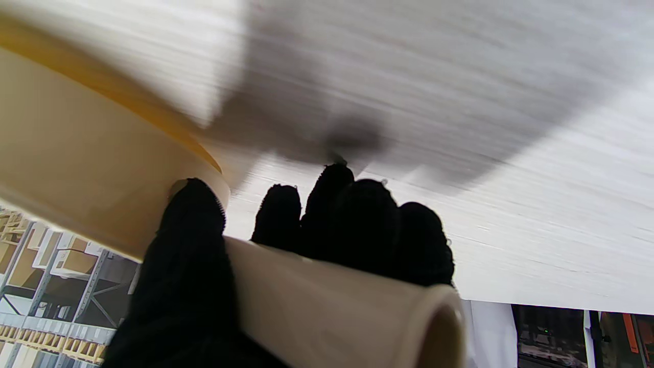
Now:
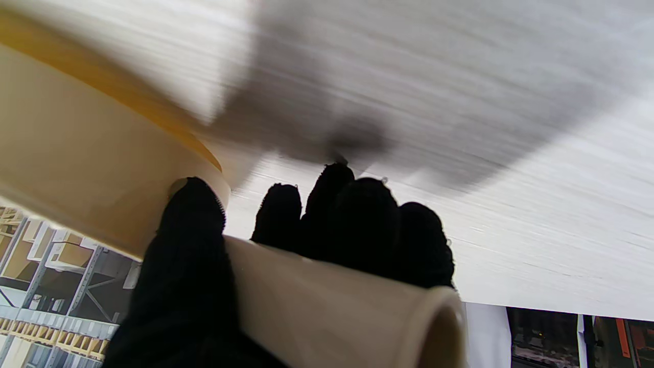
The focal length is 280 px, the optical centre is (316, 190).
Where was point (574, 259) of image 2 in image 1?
[580, 255]
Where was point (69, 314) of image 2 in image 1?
[75, 320]
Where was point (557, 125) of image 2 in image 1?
[563, 123]
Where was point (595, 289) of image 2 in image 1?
[602, 284]
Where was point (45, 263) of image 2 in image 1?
[50, 271]
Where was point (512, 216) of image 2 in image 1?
[518, 214]
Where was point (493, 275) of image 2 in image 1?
[499, 273]
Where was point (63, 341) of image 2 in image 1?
[70, 348]
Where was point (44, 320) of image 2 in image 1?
[50, 328]
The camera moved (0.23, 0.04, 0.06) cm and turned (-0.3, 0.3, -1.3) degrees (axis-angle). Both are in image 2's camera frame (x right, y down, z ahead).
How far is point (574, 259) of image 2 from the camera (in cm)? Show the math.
Same point in image 1: (580, 255)
Lens distortion: small
Without the rotation = (580, 255) rotated by (0.3, -0.3, 1.3) degrees = (575, 259)
Parallax in x = 575 - 574 = 1 px, too small to triangulate
Depth ≈ 17.8 cm
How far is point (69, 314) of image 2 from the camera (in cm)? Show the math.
Same point in image 1: (75, 320)
Lens distortion: small
Without the rotation = (75, 320) rotated by (0.3, -0.3, 1.3) degrees = (70, 313)
Parallax in x = 70 - 69 = 1 px, too small to triangulate
Depth ≈ 64.0 cm
